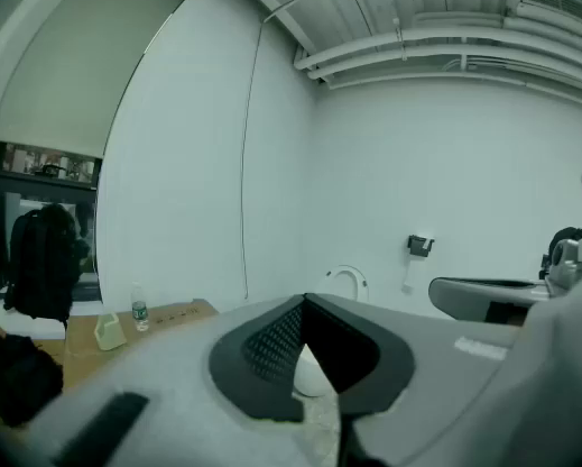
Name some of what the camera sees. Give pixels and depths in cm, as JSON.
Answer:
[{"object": "raised seat", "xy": [347, 282], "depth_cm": 111.5}]

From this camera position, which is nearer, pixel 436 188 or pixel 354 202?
pixel 436 188

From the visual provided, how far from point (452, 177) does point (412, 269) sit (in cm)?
72.5

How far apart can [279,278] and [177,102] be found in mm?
1530

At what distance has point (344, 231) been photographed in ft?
4.54

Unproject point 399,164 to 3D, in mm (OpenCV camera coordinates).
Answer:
(834, -515, 1089)

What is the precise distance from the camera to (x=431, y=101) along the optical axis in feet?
2.83

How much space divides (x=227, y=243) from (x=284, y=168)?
0.74 m

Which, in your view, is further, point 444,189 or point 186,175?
point 444,189

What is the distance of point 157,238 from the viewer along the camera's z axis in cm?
72.4

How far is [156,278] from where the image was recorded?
0.75 meters

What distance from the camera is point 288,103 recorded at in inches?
46.43

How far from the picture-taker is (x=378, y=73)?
101.3 centimetres

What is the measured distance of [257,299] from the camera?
55.24 inches

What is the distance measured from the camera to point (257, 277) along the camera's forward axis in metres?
1.35

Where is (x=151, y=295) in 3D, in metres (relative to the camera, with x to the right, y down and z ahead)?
(-0.728, 0.343, 0.738)

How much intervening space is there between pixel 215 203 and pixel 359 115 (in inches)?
55.15

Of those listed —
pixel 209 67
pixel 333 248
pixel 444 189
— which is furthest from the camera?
pixel 333 248
